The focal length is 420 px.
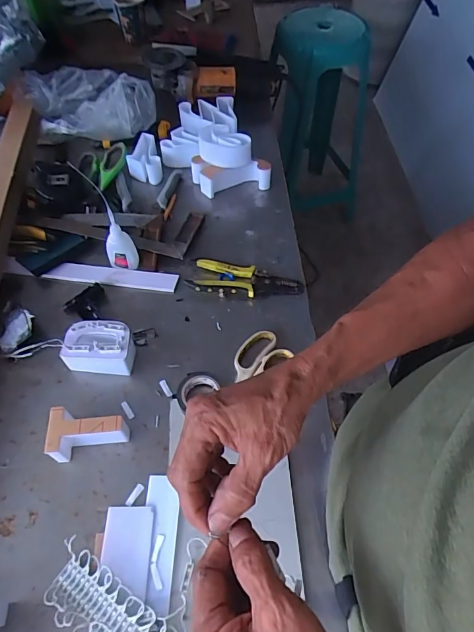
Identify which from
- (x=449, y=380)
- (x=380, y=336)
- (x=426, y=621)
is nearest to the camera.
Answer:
(x=426, y=621)

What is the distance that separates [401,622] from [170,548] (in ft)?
0.84

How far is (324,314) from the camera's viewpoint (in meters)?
1.49

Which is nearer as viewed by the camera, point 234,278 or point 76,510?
point 76,510

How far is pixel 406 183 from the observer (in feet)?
5.86

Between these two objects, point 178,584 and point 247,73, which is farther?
point 247,73

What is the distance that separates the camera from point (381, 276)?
1.71m

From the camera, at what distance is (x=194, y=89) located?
2.813ft

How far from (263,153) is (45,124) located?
0.40 m

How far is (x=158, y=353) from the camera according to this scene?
0.58m

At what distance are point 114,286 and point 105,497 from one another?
0.30 meters

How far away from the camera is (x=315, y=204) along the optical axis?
168.4 cm

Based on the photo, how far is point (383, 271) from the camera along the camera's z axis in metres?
1.72

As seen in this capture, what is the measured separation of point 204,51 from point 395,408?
0.99 meters

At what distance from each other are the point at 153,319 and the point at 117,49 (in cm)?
75.9

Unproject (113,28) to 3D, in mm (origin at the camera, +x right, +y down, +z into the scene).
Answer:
(-303, -703, 1034)

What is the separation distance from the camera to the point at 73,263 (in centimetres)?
65.1

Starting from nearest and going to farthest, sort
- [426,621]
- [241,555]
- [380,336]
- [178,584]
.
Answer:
[426,621], [241,555], [380,336], [178,584]

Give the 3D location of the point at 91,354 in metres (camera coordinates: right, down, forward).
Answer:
(-0.181, 0.048, 0.526)

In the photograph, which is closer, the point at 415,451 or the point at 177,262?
the point at 415,451

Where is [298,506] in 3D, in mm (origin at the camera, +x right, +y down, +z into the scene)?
(68, 214, 473)

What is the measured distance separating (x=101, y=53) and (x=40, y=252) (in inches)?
25.00

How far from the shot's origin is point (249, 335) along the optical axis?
0.59 meters
